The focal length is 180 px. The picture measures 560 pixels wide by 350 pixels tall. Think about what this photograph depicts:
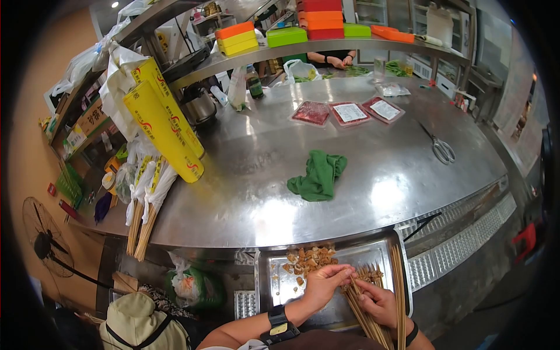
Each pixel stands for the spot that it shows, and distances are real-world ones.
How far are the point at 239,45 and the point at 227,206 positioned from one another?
519 mm

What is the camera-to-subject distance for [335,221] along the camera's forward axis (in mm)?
394

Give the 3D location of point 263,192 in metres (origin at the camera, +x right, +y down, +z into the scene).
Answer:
(-0.049, 0.064, 0.484)

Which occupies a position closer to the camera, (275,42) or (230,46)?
(275,42)

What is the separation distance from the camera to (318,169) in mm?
423

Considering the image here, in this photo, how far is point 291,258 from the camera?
43.6cm

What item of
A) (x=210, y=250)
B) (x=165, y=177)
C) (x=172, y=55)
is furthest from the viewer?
(x=210, y=250)

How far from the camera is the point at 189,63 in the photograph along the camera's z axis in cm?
46.3

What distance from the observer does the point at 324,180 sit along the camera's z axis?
1.374ft

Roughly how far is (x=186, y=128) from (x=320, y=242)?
564 millimetres

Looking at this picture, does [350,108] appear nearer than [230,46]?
No

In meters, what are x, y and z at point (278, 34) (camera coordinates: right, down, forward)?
(-0.010, -0.395, 0.419)

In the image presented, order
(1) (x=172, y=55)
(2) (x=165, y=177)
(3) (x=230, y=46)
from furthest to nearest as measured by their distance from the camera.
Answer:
(1) (x=172, y=55) → (2) (x=165, y=177) → (3) (x=230, y=46)

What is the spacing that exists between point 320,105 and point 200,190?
21.40 inches

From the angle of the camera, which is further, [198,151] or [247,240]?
[198,151]

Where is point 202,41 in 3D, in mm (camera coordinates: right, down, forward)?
(-1487, -2398, 2477)

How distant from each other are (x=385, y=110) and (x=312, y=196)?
0.472 meters

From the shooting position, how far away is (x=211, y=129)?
0.773 meters

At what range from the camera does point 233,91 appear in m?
0.811

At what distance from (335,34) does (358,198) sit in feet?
1.666

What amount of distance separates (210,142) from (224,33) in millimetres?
438

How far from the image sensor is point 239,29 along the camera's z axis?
16.85 inches

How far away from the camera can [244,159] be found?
0.584m
